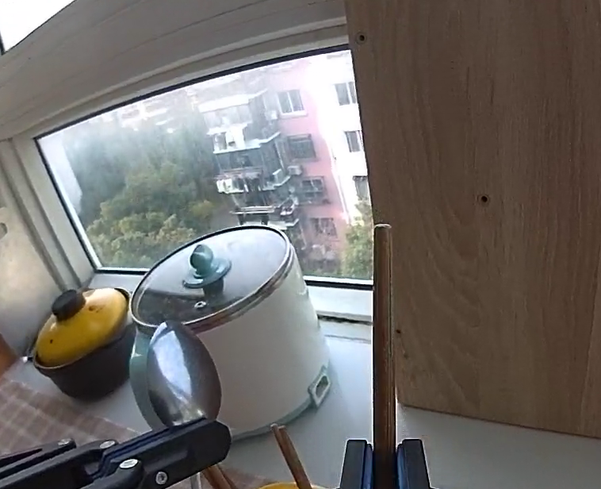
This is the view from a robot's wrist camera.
camera depth of the spot at column 133, row 29 (centimetres) = 46
estimated 3D distance, the spot at column 133, row 29 to the spot at column 244, row 209 (centimetres) = 27
distant one of the spot at column 328, row 316, the spot at column 81, row 233 = spot at column 81, row 233
